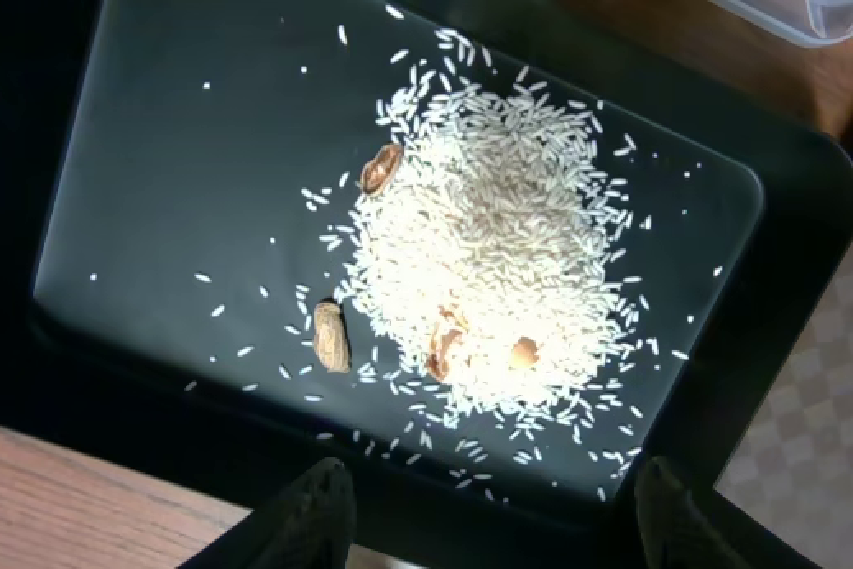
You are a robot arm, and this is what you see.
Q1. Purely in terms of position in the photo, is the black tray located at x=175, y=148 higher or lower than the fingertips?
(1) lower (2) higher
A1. 2

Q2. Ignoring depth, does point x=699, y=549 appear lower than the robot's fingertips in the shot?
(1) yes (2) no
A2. 1

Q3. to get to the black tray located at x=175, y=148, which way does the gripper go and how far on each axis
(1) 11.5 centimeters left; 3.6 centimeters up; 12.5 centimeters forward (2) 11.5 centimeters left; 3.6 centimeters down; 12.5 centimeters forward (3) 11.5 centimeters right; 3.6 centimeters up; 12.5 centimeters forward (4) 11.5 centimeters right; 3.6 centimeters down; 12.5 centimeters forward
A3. 1

